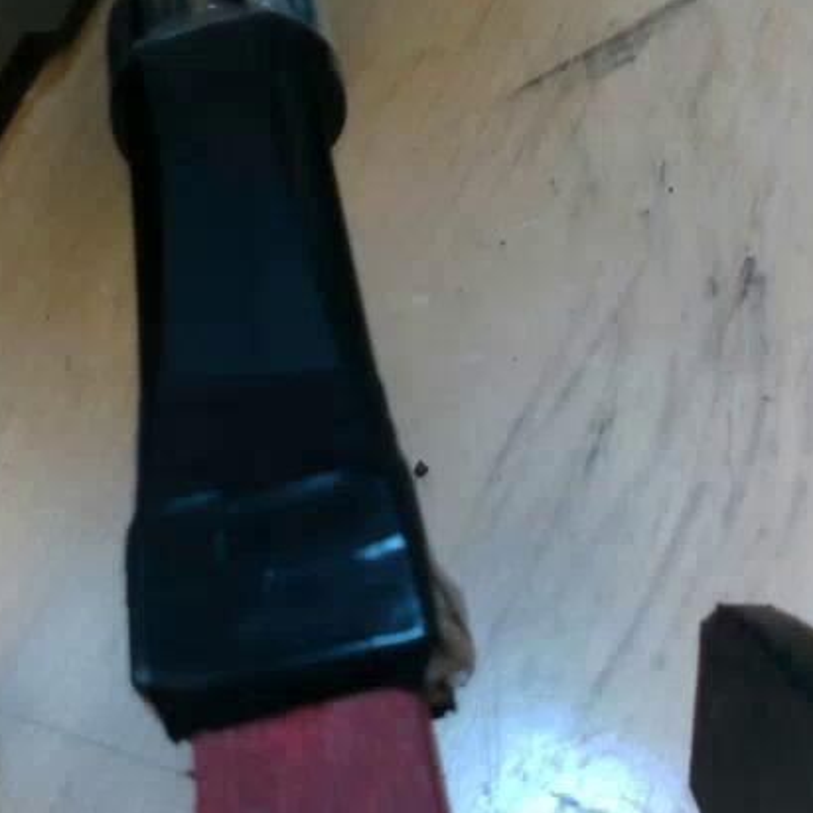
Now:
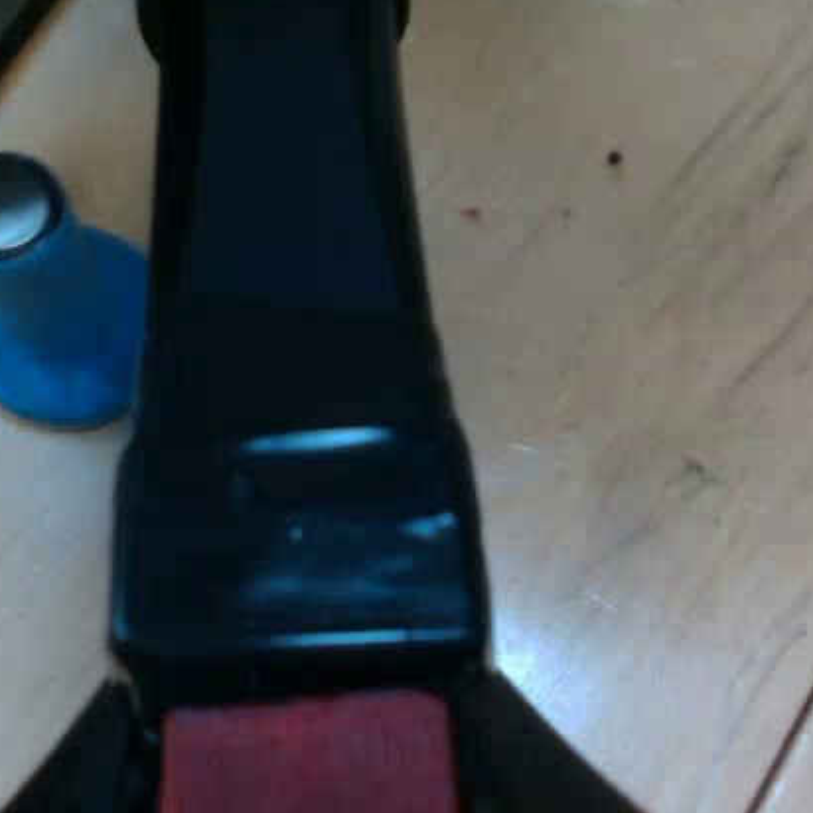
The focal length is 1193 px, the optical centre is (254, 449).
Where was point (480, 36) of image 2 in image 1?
hidden
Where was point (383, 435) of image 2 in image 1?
moved
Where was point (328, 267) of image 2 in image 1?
moved
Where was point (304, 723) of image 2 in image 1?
moved
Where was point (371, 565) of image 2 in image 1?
moved
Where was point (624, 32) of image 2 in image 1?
[404, 337]
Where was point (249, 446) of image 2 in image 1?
moved
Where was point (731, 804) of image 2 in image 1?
out of view
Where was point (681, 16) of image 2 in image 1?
[458, 310]
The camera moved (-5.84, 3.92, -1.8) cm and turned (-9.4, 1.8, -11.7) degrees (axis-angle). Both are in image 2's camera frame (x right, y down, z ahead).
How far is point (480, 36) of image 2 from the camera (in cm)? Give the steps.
In image 1: hidden, so can't triangulate
Depth ≈ 31.8 cm
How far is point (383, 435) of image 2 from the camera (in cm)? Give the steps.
In image 1: it moved, so can't triangulate
Depth ≈ 8.6 cm
